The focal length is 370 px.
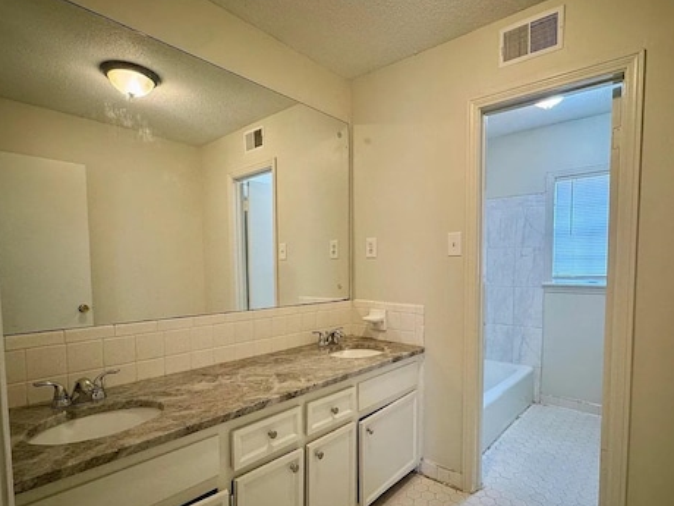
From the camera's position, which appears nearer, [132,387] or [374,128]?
[132,387]

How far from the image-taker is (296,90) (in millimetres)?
2193

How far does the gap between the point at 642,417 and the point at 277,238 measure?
6.25 ft

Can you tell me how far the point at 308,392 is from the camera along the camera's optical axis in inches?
56.2

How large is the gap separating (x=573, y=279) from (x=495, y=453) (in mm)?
1688

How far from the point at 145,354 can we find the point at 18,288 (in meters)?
0.46

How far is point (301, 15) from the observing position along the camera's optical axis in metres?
1.90

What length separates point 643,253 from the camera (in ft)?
4.67

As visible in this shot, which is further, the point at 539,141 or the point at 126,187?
the point at 539,141

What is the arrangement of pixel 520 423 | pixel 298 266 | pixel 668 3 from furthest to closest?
1. pixel 520 423
2. pixel 298 266
3. pixel 668 3

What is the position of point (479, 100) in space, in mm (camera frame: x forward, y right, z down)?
(1916, 726, -753)

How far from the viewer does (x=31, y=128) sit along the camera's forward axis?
56.1 inches

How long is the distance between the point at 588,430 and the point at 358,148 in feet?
8.60

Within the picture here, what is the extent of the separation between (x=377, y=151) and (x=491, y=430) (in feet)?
6.69

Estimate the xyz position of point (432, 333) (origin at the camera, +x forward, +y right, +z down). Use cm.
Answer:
(204, 55, 46)

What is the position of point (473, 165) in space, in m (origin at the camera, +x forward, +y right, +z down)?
(1.91, 0.71, -0.44)

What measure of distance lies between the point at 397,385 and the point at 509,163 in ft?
8.51

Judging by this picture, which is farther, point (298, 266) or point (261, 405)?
point (298, 266)

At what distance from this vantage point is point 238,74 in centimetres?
194

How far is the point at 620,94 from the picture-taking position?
158cm

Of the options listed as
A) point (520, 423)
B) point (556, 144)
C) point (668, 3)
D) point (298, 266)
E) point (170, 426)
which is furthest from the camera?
point (556, 144)

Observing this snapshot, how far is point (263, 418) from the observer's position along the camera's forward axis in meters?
1.29

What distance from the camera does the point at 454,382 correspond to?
194cm
